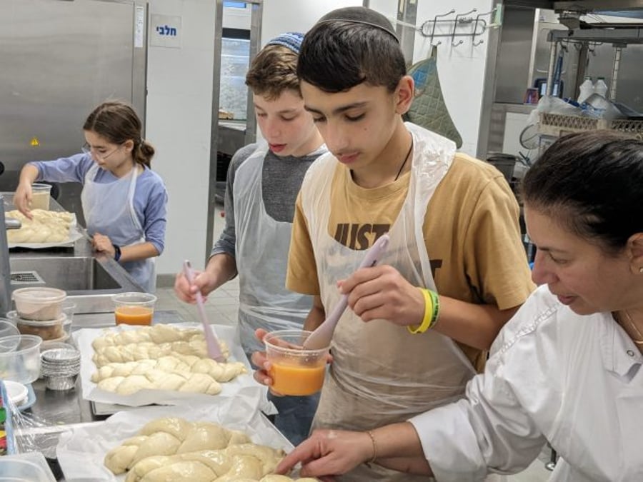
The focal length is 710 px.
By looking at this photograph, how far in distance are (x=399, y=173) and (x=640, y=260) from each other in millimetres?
586

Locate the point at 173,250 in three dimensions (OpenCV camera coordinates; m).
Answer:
(-1.24, 0.08, 5.94)

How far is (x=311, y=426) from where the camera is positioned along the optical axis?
5.64 feet

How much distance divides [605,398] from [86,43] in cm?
455

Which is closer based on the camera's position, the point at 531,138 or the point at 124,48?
the point at 531,138

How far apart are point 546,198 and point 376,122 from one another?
0.41 metres

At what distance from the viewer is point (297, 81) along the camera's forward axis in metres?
1.81

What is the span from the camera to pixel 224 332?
202 centimetres

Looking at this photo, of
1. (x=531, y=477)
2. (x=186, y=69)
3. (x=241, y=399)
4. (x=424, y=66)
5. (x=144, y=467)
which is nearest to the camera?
(x=144, y=467)

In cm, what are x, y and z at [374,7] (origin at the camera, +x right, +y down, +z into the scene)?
(46, -201, 606)

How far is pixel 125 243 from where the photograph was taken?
3.26m

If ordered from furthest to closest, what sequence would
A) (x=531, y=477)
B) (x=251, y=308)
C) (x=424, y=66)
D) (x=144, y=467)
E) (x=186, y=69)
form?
(x=186, y=69), (x=424, y=66), (x=531, y=477), (x=251, y=308), (x=144, y=467)

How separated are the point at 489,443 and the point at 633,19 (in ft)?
11.1

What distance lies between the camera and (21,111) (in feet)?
15.7

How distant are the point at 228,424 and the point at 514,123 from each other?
326 cm

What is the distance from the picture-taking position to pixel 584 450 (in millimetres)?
1231

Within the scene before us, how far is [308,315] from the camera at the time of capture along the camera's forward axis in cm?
182

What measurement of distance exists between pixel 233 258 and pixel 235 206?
17 centimetres

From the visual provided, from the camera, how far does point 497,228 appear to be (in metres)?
1.39

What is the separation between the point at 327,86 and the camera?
54.3 inches

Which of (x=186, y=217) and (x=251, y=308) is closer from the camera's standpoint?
(x=251, y=308)

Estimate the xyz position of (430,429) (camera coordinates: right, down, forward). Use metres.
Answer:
(0.21, 0.37, 1.39)

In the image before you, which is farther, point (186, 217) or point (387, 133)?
point (186, 217)
